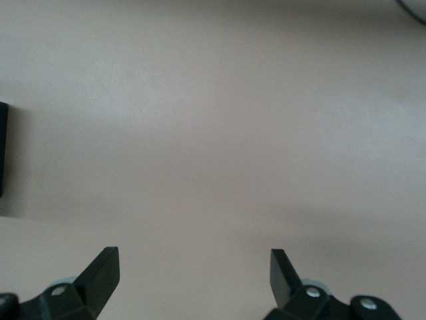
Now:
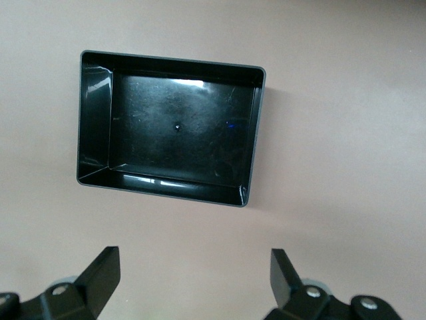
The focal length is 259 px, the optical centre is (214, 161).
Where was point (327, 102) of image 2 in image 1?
[343, 119]
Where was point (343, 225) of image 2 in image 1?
[373, 234]
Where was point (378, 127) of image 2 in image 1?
[393, 137]
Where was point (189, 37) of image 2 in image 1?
[208, 71]
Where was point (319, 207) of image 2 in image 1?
[347, 219]
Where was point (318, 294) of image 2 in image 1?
on the gripper
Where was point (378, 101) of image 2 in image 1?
[390, 113]
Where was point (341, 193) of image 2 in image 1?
[367, 203]
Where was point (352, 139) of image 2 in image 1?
[370, 151]
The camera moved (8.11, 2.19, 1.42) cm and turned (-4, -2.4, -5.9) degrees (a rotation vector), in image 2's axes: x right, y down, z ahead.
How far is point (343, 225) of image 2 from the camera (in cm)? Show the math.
Match in image 1: (373, 234)
Lens distortion: small
With the camera's turn undone = (373, 234) rotated by (4, 2.4, 5.9) degrees = (377, 233)
Shift in x = 377 − 343 = 34 px
Pixels from centre = 377 − 214 = 163 px
Depth = (focal length × move right − pixels from centre × move ahead) / shift = (259 × 8.11 − 163 × 1.42) / 34 = (2100.49 − 231.46) / 34 = 1869.03 / 34 = 55.0 cm
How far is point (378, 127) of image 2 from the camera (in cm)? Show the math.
Match in image 1: (393, 137)
Lens distortion: small
With the camera's turn undone = (393, 137) rotated by (4, 2.4, 5.9) degrees = (413, 138)
Shift in x = 413 − 378 = 35 px
Pixels from centre = 413 − 214 = 199 px
Depth = (focal length × move right − pixels from centre × move ahead) / shift = (259 × 8.11 − 199 × 1.42) / 35 = (2100.49 − 282.58) / 35 = 1817.91 / 35 = 51.9 cm
